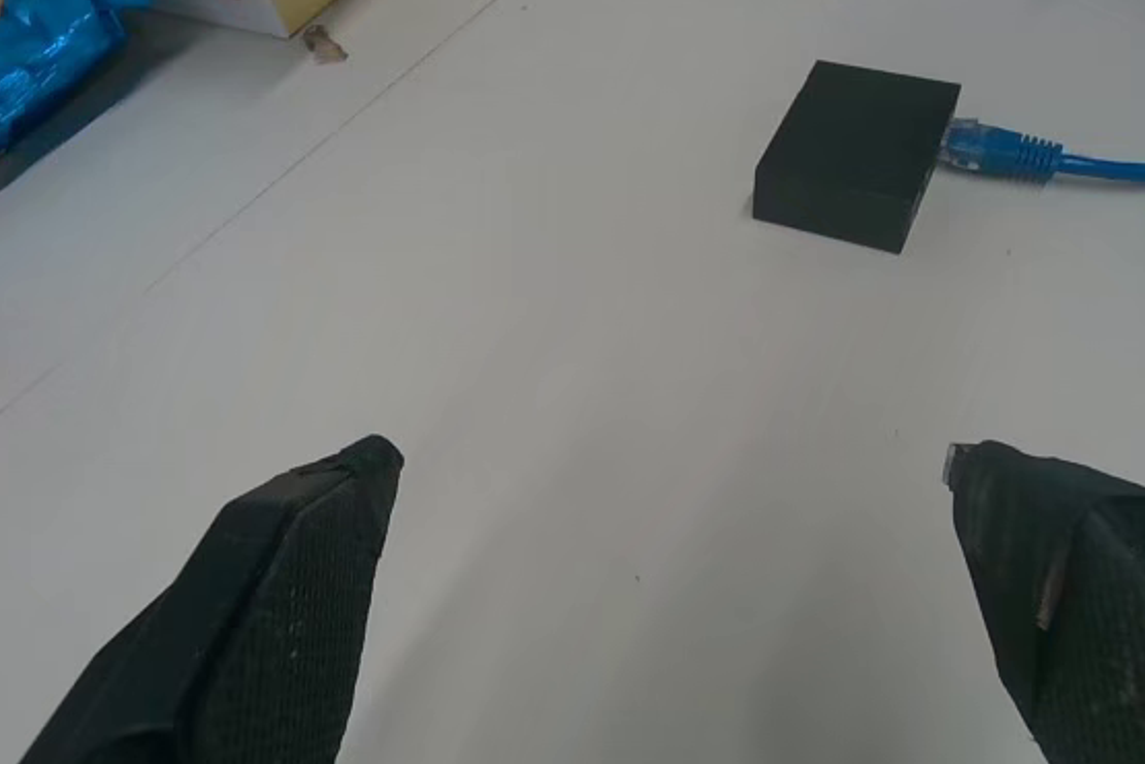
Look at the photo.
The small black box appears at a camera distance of 22.5 cm.
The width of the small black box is 4.3 cm.
